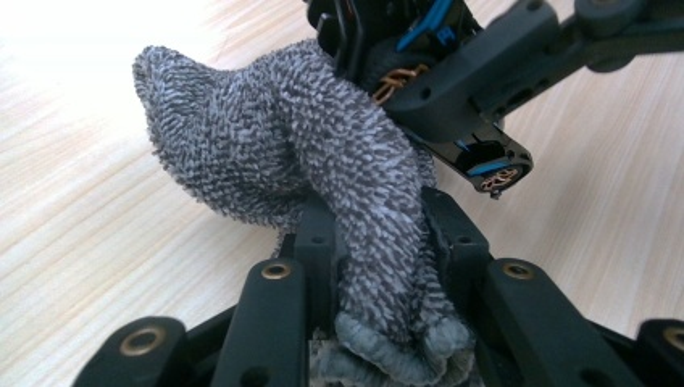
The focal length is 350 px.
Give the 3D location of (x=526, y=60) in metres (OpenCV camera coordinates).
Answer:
(0.041, -0.030, 0.078)

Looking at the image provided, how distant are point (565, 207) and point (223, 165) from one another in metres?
0.21

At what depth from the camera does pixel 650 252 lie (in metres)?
0.21

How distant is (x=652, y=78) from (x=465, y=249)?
0.34 meters

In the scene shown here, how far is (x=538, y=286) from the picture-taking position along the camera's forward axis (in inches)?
2.60

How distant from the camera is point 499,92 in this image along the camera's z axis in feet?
0.27

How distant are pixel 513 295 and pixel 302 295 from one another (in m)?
0.04

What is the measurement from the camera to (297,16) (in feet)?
0.91

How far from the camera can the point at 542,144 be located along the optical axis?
244 millimetres

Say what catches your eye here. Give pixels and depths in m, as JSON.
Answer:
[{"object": "grey towel", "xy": [291, 152], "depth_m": 0.092}]

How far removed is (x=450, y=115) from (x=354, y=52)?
0.03m

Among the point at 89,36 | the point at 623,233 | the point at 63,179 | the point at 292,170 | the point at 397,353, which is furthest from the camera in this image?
the point at 89,36

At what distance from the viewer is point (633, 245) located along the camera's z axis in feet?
0.70

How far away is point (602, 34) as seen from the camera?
0.07 meters

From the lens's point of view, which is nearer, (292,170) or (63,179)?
(292,170)

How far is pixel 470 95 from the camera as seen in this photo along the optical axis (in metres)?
0.08

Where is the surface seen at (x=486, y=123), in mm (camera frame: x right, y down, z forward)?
(38, -19, 93)

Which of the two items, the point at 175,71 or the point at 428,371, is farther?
the point at 175,71
